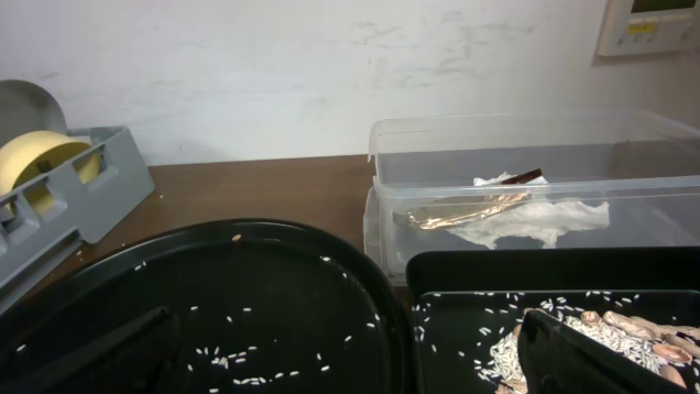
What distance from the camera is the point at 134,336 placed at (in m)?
0.08

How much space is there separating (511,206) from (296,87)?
0.40 m

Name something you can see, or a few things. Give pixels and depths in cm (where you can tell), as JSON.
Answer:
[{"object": "tub", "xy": [526, 174]}, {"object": "rectangular tray", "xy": [494, 273], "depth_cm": 31.4}]

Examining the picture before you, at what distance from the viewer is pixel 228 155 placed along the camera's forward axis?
63.9 cm

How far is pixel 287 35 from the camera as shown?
21.20 inches

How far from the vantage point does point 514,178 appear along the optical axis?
41.3 cm

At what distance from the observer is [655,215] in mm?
295

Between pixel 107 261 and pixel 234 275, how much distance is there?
0.476ft

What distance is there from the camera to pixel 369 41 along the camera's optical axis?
537 mm

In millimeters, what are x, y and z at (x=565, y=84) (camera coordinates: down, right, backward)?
(-175, 333, -551)

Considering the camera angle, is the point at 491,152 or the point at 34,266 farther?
the point at 491,152

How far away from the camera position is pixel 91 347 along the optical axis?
0.07 m

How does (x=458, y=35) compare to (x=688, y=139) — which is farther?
(x=458, y=35)

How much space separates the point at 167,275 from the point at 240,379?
0.544 feet

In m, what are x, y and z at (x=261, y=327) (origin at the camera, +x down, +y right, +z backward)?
(0.111, -0.076, -0.304)

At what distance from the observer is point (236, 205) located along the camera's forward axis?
0.50m

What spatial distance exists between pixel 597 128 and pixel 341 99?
1.215 feet

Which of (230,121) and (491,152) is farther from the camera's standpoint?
(230,121)
